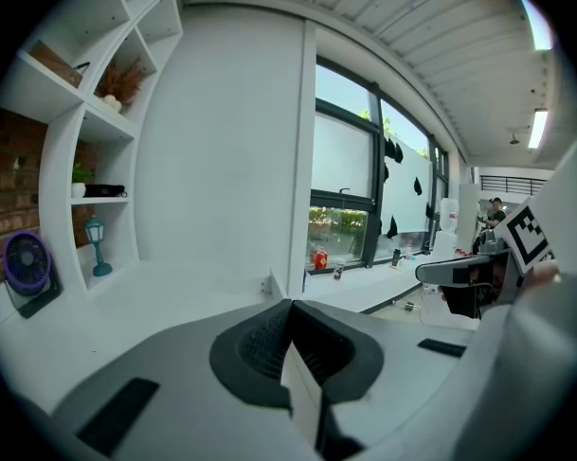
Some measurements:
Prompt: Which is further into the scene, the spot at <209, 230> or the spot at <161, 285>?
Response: the spot at <209, 230>

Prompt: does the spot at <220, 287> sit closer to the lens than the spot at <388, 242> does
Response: yes

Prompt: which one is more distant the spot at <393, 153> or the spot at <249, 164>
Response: the spot at <393, 153>

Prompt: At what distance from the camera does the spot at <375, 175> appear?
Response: around 1.252 m

